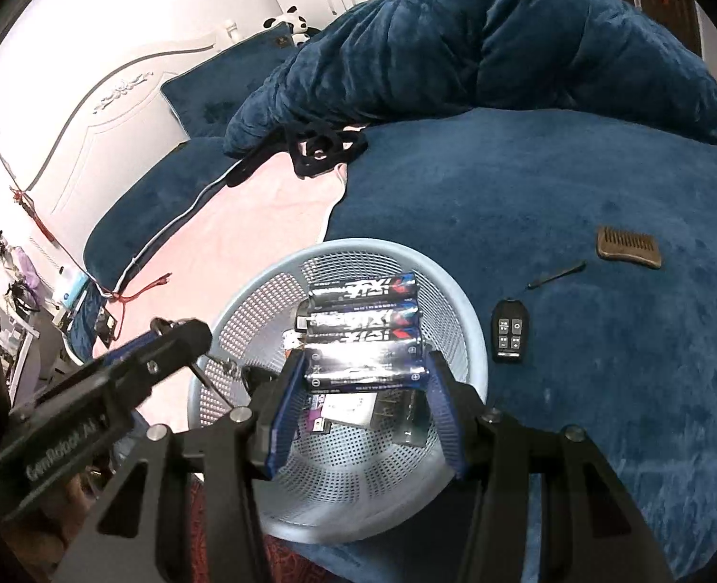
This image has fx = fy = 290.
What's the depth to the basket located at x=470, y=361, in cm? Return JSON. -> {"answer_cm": 17.3}
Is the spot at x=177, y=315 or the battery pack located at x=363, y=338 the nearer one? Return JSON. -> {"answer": "battery pack located at x=363, y=338"}
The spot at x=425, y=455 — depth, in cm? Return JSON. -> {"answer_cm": 20.1}
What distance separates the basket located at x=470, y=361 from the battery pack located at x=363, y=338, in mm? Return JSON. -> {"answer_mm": 94}
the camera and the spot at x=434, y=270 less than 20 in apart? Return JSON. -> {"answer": true}
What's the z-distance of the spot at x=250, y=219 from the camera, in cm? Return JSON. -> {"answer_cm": 53.6}
